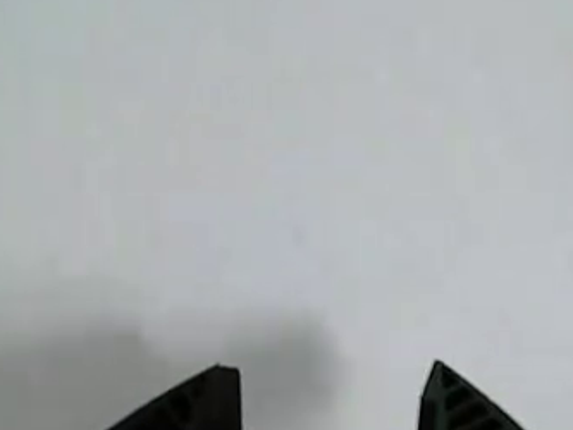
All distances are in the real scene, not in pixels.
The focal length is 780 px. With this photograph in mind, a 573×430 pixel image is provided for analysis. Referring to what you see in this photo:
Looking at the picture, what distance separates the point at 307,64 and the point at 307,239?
0.117ft

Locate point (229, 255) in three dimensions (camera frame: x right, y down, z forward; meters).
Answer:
(-0.011, 0.008, 0.155)

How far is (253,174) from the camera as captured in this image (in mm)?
157

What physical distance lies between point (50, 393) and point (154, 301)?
0.026 metres

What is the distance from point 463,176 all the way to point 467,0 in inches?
1.43

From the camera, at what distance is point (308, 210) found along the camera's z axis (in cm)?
15.7

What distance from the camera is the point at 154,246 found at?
0.153 metres

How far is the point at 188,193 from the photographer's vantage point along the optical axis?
6.11 inches

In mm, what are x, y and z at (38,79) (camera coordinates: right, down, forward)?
(-49, -26, 154)

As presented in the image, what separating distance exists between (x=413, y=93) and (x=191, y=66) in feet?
0.149

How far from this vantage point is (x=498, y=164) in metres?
0.163

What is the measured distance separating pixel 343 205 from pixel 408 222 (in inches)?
0.54

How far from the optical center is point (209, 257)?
154 millimetres

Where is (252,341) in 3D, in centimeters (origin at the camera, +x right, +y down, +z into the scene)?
(-0.7, 2.5, 15.3)

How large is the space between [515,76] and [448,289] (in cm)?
4.6

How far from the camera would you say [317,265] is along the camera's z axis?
0.156 meters

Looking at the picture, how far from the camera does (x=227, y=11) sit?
160mm

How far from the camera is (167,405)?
0.118m
